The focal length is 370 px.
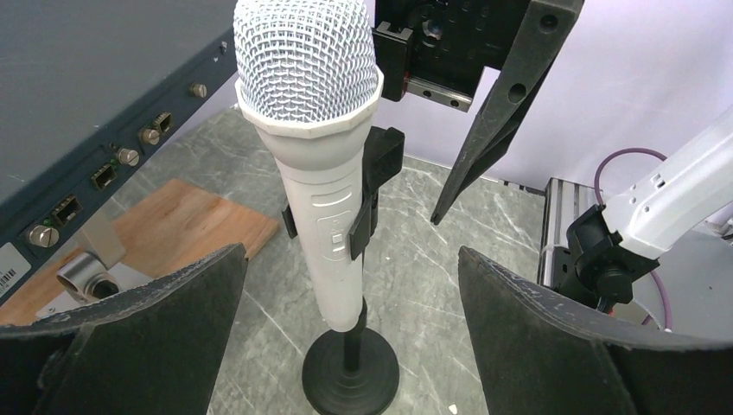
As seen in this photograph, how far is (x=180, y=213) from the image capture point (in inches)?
22.76

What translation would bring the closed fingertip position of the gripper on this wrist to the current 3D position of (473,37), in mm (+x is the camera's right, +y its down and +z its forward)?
(65, -111, 53)

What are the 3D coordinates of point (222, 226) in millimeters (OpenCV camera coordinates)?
(-217, 26, 565)

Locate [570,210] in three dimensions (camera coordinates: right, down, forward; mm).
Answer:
(359, 1, 652)

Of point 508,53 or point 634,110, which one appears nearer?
point 508,53

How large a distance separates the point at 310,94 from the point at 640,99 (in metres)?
0.661

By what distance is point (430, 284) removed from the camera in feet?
1.714

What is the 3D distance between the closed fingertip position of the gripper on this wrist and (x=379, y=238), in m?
0.433

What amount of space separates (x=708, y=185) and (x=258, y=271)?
0.509 metres

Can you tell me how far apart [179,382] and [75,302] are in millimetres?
473

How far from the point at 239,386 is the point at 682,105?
0.731m

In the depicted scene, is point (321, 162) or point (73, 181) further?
point (73, 181)

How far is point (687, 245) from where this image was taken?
603 mm

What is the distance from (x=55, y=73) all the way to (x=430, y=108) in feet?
1.916

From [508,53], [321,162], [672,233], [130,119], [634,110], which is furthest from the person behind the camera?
[634,110]

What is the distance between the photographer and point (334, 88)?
11.2 centimetres

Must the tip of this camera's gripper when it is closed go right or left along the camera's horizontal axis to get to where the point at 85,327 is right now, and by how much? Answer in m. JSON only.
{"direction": "left", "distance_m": 0.046}

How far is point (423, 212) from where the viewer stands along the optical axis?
63.1 centimetres

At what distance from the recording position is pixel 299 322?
46.9cm

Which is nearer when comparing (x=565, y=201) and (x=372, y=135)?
(x=372, y=135)

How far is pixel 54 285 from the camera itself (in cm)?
47.3

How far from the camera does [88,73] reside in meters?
0.256

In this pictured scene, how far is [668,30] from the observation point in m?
0.512

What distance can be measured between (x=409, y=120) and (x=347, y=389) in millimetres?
528

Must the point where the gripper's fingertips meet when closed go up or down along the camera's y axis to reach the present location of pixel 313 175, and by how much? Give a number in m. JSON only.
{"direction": "up", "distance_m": 0.030}

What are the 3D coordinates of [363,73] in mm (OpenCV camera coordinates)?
(-1, -43, 117)

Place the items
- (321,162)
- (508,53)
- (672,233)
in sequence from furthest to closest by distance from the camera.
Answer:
(672,233) → (508,53) → (321,162)
